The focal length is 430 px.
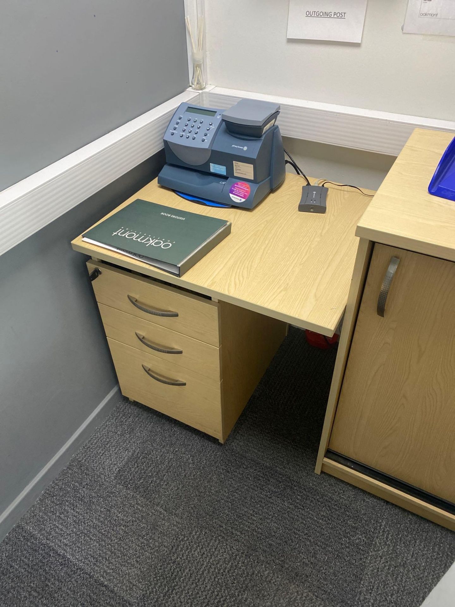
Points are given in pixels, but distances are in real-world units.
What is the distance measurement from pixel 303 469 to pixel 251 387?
34 cm

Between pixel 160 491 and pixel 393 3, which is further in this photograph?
pixel 160 491

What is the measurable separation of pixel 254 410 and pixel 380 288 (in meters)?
0.86

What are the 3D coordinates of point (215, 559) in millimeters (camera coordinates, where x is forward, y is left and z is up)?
(1255, 36, -739)

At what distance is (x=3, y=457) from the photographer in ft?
4.02

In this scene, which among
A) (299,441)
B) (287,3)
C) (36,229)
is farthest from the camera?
(299,441)

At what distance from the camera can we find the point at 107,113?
1254mm

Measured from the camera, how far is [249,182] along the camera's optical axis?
4.23 feet

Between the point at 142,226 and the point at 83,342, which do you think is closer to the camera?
the point at 142,226

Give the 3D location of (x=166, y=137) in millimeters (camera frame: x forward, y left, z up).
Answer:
(1333, 189, 511)

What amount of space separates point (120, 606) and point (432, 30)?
1763 mm

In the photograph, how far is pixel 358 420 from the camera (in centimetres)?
122

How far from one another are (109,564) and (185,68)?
161 centimetres

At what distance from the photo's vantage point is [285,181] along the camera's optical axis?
145 cm

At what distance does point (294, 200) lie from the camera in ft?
4.44

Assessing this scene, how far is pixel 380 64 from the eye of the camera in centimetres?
127

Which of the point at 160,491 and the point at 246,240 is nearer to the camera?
the point at 246,240

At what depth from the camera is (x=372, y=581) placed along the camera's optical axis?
121cm

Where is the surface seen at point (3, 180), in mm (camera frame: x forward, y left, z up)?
(1018, 524, 288)

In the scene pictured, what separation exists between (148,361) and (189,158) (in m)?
0.65

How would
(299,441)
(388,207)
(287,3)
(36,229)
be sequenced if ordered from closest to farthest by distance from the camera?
1. (388,207)
2. (36,229)
3. (287,3)
4. (299,441)

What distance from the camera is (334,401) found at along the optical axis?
1.19m

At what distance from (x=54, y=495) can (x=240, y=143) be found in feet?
4.10
